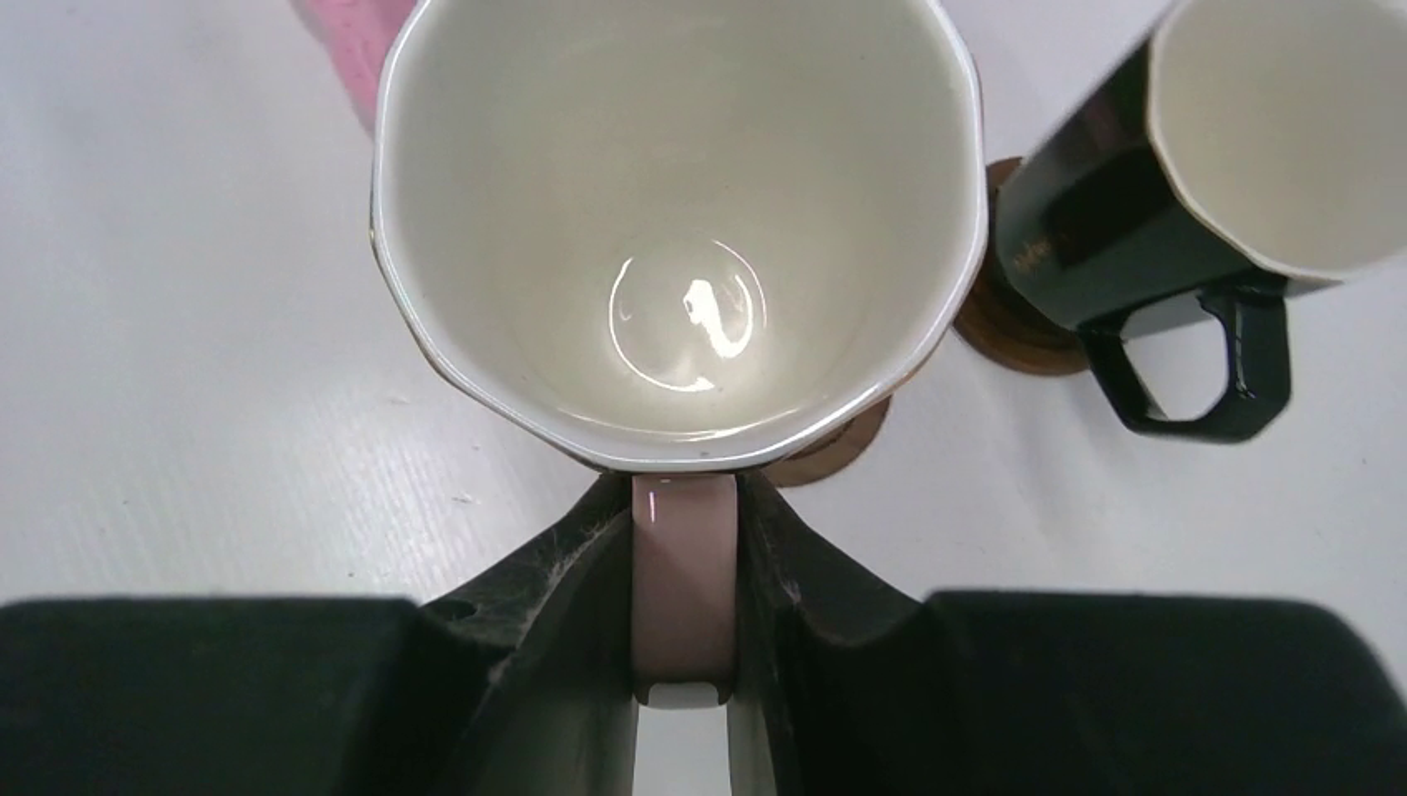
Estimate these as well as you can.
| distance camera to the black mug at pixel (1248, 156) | 0.167 meters. |
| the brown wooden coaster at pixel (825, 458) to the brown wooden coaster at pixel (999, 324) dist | 0.087 meters. |
